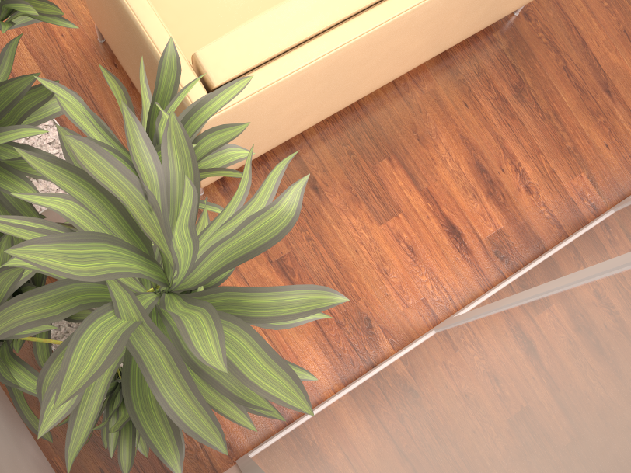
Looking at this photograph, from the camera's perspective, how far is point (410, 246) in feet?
9.99

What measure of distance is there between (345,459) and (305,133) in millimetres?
1930

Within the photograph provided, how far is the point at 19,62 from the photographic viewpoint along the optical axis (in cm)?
297

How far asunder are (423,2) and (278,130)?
2.25ft

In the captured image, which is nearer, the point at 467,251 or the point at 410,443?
the point at 410,443

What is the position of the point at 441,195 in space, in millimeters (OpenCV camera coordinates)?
(569, -182, 3129)

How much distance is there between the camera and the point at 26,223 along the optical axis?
1.14 meters

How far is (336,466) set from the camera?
1.39 m

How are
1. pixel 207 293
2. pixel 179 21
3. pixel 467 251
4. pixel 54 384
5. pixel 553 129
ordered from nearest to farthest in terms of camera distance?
pixel 54 384 → pixel 207 293 → pixel 179 21 → pixel 467 251 → pixel 553 129

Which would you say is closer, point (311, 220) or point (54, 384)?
point (54, 384)

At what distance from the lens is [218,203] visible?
2952 millimetres

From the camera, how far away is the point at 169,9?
2.68 meters

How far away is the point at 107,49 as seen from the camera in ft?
9.99

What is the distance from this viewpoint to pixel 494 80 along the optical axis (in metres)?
3.31

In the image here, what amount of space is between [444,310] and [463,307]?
81 millimetres

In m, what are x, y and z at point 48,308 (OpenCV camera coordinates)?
(-0.46, 0.13, 1.18)

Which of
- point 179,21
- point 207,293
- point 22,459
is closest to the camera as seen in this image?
point 207,293

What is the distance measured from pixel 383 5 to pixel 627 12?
1.77 m

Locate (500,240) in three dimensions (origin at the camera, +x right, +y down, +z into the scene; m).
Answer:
(0.84, 0.02, 3.12)

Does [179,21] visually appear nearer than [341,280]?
Yes

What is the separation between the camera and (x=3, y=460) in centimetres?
210

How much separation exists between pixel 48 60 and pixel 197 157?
66.0 inches

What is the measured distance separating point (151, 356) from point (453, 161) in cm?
238
